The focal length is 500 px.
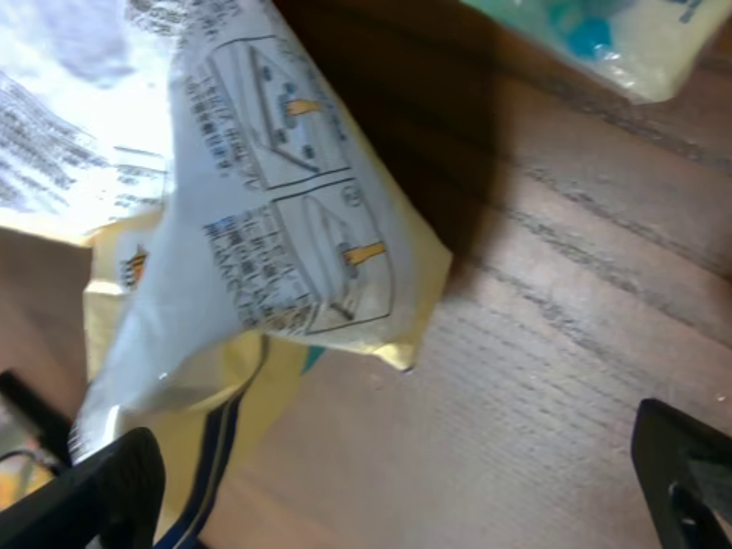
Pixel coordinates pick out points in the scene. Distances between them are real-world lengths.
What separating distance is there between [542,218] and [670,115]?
0.033m

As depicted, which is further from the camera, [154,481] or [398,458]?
[398,458]

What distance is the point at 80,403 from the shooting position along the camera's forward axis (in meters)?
0.454

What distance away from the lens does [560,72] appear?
9.7cm

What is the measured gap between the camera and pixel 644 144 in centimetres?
9.4

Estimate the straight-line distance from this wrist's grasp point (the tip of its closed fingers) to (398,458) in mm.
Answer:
110

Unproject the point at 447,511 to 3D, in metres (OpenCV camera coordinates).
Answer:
(0.032, 0.094, 0.195)

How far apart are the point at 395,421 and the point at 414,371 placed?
31 millimetres

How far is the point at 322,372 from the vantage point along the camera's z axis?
0.653ft

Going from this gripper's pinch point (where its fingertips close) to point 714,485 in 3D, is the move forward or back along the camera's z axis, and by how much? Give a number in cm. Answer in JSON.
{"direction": "back", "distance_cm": 2.2}

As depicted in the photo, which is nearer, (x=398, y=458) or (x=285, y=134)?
(x=285, y=134)

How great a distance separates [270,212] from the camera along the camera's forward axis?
9.4cm

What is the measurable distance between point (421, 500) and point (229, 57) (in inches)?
7.04

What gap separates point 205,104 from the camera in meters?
0.096

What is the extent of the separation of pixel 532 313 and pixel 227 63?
0.093 m

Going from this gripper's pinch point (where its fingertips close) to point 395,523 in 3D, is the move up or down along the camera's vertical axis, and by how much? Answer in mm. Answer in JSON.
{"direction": "down", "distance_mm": 79}

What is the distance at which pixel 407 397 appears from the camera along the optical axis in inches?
6.89

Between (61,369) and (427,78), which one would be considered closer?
(427,78)

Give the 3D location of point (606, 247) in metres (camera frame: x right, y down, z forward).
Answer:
(0.054, -0.006, 0.108)

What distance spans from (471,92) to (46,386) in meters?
0.551

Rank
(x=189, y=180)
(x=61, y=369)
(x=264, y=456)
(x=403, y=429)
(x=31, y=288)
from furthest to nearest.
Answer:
(x=61, y=369) > (x=31, y=288) > (x=264, y=456) > (x=403, y=429) > (x=189, y=180)

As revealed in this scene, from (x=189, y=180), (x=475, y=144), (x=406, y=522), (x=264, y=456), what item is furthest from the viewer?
(x=264, y=456)

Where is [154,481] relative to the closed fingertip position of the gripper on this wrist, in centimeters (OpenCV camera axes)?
(-4.5, 0.7, 0.5)

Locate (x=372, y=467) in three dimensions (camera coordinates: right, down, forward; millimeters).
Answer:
(3, 82, 211)

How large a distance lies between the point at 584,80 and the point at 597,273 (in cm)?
4.3

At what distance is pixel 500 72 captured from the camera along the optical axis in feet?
0.340

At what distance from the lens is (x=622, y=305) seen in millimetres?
113
